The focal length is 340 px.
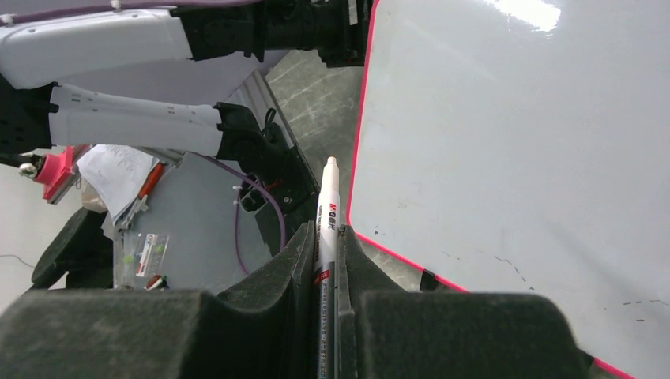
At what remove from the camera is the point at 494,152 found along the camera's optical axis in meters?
0.315

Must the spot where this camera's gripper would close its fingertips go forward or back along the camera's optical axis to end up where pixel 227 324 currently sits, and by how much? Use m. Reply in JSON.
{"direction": "back", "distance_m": 0.112}

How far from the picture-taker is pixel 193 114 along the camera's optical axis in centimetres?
47.1

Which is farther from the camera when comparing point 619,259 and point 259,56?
point 259,56

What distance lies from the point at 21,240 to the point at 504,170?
3.156 meters

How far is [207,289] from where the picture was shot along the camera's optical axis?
624 mm

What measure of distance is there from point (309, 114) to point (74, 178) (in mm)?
1046

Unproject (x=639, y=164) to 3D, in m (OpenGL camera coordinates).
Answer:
(0.215, 0.017, -0.244)

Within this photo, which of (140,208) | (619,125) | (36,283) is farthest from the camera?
(36,283)

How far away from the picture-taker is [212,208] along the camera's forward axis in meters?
0.702

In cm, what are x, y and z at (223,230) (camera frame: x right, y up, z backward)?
(-22.4, -8.2, -65.5)

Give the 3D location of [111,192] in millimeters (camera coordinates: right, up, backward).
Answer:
(-650, -12, -960)

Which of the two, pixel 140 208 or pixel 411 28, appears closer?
pixel 411 28

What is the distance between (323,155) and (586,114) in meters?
0.389

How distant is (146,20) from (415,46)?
0.930 feet

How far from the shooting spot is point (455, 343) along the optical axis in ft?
0.103

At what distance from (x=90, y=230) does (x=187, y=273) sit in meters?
0.570

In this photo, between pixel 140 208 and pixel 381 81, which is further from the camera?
pixel 140 208

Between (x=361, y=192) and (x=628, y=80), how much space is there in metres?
0.280

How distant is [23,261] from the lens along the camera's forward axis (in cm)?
231.9

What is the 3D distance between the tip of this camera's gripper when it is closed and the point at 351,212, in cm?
31.0

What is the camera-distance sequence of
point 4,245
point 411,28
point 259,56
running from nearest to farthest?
point 411,28 < point 259,56 < point 4,245

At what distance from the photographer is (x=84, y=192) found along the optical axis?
3.217 feet

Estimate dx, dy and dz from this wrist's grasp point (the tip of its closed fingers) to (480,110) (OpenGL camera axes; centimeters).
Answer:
(13.6, 9.1, -16.9)

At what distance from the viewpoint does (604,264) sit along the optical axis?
26.9 cm

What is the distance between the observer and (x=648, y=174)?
0.242m

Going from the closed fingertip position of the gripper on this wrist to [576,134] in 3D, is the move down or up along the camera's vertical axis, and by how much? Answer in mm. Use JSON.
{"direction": "up", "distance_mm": 61}
